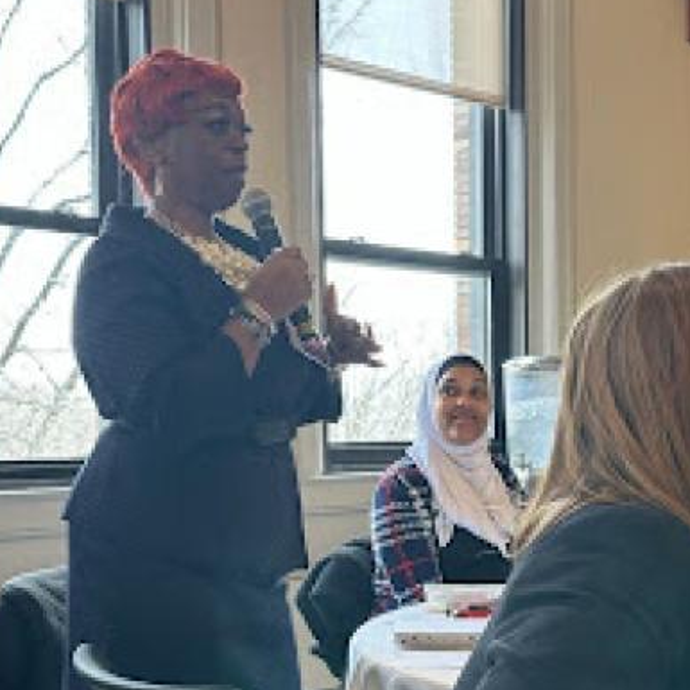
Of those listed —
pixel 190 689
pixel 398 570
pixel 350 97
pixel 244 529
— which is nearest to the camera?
pixel 190 689

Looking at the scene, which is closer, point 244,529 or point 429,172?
point 244,529

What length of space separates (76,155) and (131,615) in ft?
7.39

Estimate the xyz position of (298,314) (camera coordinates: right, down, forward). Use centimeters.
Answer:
(-7, -5, 214)

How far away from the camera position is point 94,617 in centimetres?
185

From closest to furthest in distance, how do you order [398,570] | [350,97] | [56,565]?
1. [398,570]
2. [56,565]
3. [350,97]

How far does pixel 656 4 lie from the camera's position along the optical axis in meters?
5.70

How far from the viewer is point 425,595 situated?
7.43ft

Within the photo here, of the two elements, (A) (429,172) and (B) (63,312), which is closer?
(B) (63,312)

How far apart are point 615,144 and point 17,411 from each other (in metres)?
2.83

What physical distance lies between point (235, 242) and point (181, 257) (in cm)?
21

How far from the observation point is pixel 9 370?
12.0 feet

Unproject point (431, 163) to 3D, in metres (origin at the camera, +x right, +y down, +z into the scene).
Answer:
(0.31, -0.65, 4.92)

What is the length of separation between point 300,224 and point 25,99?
936 millimetres

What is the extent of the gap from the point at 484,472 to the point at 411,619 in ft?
3.45

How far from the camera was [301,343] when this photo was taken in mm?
2100

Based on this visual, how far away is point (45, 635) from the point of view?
2.30 m

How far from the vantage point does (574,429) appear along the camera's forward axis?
1.06 m

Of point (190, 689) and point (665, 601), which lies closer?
point (665, 601)

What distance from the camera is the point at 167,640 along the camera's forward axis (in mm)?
1822

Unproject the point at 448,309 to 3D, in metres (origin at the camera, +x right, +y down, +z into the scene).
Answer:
(0.38, -0.13, 4.97)

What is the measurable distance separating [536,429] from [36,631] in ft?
8.69

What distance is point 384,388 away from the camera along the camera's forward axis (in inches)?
185
